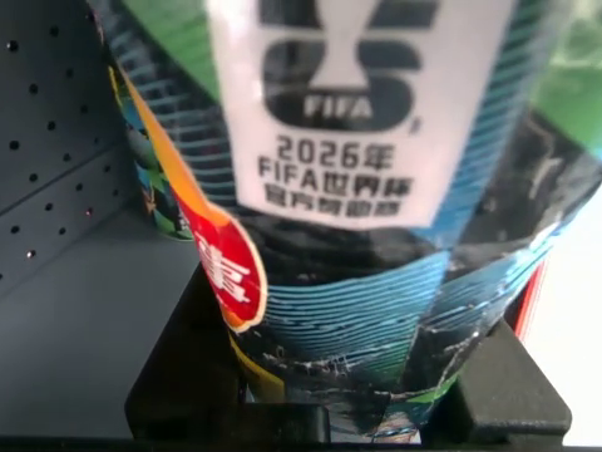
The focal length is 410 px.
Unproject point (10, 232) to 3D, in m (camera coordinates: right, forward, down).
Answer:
(-0.187, 0.257, 0.004)

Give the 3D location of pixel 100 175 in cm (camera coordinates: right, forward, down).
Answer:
(-14.8, 29.9, -3.8)

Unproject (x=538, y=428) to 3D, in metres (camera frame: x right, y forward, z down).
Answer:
(0.041, 0.070, 0.035)

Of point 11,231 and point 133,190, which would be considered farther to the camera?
point 133,190

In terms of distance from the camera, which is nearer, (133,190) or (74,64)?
(74,64)

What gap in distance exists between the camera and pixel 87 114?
0.883ft

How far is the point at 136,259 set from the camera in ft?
1.02

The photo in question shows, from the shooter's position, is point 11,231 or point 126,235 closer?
point 11,231

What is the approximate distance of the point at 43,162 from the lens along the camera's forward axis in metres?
0.26

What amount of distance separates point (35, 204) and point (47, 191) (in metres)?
0.01

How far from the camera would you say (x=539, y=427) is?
70mm

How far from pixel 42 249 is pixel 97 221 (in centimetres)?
4.5

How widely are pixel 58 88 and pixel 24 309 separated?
152mm

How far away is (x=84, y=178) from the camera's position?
28.9cm

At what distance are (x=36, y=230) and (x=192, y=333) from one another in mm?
247

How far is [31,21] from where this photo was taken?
0.712 ft

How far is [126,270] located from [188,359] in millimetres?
252

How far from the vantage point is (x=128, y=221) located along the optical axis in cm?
33.2

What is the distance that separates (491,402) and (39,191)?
285 millimetres

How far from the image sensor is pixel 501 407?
0.235 feet

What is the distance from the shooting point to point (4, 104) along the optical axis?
8.77 inches
